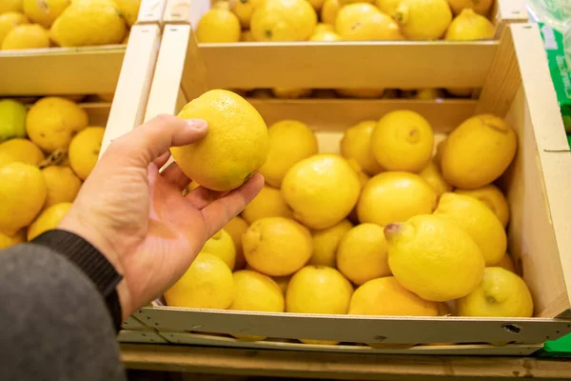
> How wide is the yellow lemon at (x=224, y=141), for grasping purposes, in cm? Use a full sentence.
The width across the yellow lemon at (x=224, y=141) works out to 7.0 cm.
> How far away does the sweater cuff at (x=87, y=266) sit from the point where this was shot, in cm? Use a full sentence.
Relative to the camera, the sweater cuff at (x=87, y=266) sits at a depth of 38.8 cm.
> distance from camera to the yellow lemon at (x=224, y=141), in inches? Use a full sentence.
The camera is separated from the yellow lemon at (x=224, y=141) by 17.4 in.
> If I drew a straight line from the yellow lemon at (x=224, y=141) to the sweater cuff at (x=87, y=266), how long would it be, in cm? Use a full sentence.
From the yellow lemon at (x=224, y=141) to the sweater cuff at (x=87, y=266) it is 12.8 cm.
